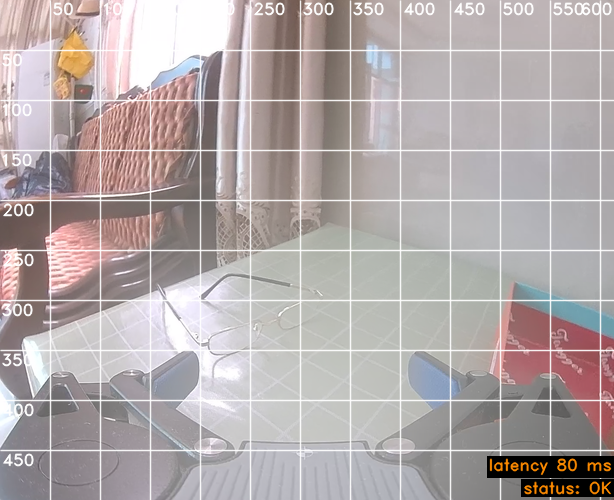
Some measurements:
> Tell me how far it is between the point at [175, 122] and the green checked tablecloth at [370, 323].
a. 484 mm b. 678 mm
b. 678 mm
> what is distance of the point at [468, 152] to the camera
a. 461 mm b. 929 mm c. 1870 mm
a. 461 mm
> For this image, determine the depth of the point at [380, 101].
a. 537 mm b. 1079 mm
a. 537 mm
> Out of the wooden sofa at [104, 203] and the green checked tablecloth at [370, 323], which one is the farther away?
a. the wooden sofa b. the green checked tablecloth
a. the wooden sofa
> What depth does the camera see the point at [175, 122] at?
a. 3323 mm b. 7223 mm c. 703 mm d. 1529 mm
c. 703 mm
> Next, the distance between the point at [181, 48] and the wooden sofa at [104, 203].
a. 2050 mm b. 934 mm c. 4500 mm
b. 934 mm
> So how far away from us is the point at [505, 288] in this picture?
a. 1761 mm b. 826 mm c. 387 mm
c. 387 mm
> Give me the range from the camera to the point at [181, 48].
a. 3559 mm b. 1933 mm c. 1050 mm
c. 1050 mm
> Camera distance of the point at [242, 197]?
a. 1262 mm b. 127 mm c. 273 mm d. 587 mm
d. 587 mm
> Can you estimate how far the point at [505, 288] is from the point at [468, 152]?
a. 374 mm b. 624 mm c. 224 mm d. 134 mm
c. 224 mm
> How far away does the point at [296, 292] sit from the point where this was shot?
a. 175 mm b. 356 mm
b. 356 mm
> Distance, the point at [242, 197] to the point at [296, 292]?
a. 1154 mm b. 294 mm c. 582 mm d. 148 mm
b. 294 mm
